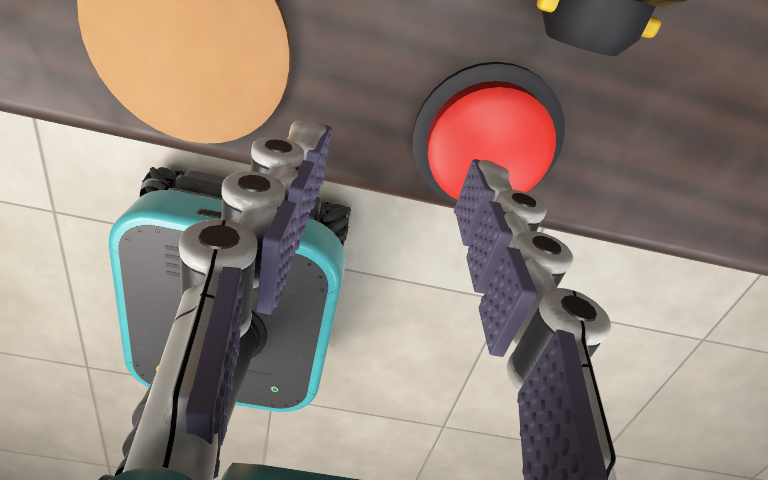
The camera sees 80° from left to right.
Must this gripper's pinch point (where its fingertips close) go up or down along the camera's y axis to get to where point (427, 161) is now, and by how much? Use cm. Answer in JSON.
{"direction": "up", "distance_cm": 2.4}

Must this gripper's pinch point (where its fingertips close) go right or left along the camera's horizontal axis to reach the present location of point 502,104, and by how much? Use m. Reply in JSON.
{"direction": "right", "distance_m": 0.047}

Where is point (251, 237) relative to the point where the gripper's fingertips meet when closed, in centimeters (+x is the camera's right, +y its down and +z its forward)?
(-3.1, 1.4, -5.5)

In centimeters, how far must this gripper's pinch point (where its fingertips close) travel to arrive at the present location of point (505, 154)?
8.1

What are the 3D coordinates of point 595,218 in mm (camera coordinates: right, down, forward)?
(114, -12, 245)

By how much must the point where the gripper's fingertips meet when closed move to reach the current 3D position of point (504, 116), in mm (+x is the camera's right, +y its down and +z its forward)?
(48, -39, 48)

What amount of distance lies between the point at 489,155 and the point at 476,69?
38 millimetres

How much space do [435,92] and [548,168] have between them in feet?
0.225

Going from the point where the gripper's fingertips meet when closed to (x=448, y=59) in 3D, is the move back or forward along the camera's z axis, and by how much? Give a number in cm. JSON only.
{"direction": "forward", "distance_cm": 5.4}

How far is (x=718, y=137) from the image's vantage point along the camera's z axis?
21.8 centimetres

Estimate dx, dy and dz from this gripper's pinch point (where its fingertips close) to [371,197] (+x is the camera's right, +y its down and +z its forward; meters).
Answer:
(-0.034, -0.087, 0.946)

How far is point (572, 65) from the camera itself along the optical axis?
0.202 meters

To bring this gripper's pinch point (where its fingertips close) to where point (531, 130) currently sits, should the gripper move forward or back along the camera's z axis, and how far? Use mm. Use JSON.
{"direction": "forward", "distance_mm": 51}

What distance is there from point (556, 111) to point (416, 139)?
6.5 centimetres

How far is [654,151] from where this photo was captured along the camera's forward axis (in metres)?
0.223

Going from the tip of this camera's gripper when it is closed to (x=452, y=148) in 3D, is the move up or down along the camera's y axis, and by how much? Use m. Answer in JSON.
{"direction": "up", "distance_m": 0.027}

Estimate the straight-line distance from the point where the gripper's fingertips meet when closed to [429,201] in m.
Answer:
0.100

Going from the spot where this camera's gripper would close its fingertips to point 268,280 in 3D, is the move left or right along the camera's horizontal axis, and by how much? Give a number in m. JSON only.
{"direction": "left", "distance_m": 0.030}

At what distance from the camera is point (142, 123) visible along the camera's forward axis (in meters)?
0.224

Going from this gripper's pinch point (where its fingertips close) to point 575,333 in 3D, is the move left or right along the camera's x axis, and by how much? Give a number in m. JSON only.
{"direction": "right", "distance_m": 0.036}
